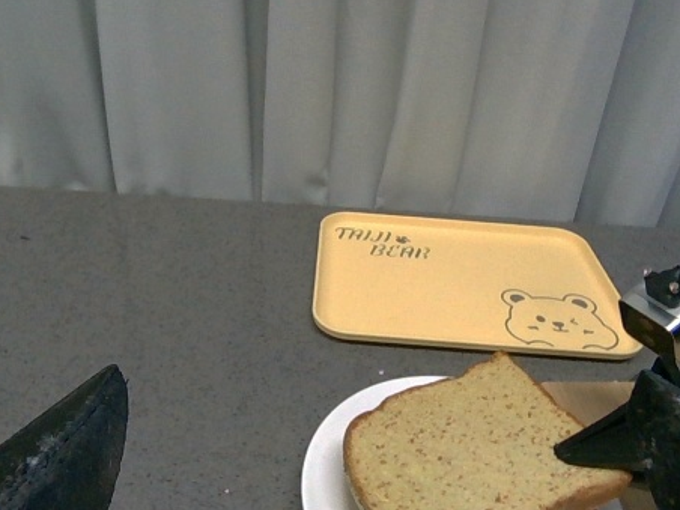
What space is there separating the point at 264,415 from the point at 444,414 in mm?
147

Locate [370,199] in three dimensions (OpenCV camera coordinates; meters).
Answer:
(0.038, -0.069, 0.758)

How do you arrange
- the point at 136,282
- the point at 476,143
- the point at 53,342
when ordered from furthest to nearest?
the point at 476,143 → the point at 136,282 → the point at 53,342

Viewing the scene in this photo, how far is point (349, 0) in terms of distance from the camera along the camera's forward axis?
633 mm

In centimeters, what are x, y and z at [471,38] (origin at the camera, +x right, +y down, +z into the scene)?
(13.7, -22.5, 63.9)

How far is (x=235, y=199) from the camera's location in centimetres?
76.3

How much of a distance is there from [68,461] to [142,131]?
2.257ft

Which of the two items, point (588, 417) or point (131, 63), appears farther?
point (131, 63)

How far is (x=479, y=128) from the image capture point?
0.710m

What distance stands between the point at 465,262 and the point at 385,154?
0.536 feet

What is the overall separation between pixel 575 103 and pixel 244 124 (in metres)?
0.378

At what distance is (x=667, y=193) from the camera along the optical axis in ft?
2.501

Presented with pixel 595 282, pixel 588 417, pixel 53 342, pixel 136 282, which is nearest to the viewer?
pixel 588 417

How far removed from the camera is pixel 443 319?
579 mm

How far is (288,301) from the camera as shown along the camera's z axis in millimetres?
588

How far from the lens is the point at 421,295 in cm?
60.9

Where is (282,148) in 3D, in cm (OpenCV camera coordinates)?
(-6.9, -12.6, 71.6)

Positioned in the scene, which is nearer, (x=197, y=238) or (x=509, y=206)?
(x=197, y=238)

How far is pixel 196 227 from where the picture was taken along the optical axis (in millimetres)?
701

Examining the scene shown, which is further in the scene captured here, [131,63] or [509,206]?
[509,206]

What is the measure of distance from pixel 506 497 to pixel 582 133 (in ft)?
1.676

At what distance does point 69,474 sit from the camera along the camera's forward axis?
7.7cm

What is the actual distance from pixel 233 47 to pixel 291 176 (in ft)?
0.536
